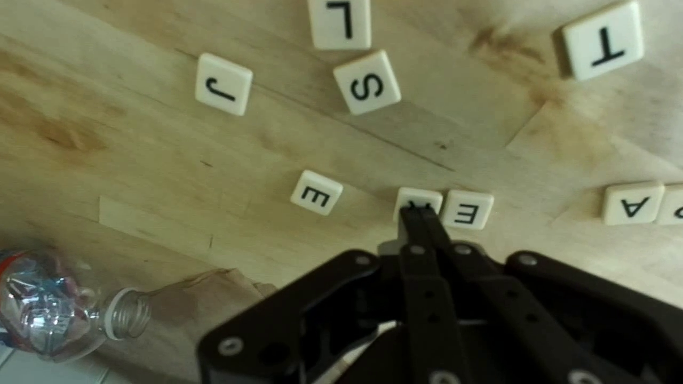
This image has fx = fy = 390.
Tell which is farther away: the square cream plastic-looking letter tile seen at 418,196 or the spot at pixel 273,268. spot at pixel 273,268
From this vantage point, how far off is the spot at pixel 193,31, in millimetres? 135
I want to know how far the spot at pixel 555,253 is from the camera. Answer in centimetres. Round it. 18
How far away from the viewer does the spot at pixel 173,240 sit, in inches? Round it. 8
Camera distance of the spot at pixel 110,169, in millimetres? 184
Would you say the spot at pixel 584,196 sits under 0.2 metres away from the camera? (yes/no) Yes
